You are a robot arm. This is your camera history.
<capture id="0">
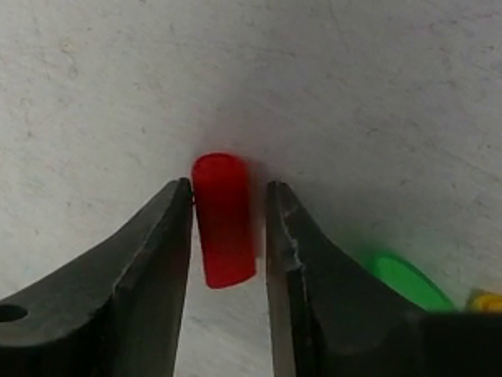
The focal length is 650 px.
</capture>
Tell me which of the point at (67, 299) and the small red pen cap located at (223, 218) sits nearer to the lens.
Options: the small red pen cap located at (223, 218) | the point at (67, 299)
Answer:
the point at (67, 299)
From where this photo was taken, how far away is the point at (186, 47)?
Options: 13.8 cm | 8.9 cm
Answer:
13.8 cm
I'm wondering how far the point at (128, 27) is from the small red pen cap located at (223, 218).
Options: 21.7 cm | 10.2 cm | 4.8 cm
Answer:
4.8 cm
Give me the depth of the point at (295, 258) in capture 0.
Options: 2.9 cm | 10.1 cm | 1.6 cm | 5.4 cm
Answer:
10.1 cm
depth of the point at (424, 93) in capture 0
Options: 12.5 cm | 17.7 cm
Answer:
12.5 cm
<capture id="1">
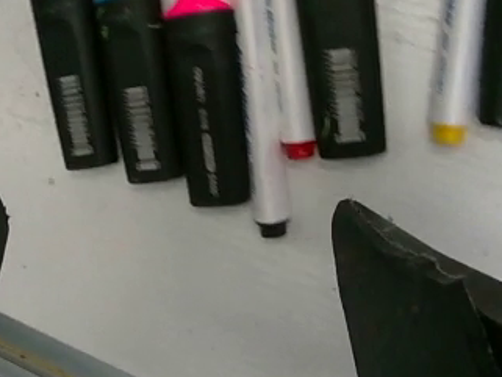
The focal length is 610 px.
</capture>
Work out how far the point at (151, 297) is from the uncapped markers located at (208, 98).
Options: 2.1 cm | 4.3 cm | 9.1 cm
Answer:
9.1 cm
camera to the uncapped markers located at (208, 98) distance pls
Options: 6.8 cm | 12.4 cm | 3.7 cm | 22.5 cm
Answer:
22.5 cm
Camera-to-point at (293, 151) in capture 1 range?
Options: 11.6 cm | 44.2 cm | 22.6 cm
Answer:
22.6 cm
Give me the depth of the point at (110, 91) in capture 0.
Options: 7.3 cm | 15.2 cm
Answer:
15.2 cm
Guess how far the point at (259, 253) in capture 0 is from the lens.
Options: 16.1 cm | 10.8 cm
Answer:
16.1 cm
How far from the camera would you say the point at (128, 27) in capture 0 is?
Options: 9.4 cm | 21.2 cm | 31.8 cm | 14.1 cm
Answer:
14.1 cm
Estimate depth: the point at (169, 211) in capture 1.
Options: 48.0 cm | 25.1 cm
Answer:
25.1 cm
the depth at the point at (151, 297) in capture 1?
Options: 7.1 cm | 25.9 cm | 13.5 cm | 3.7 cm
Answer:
25.9 cm
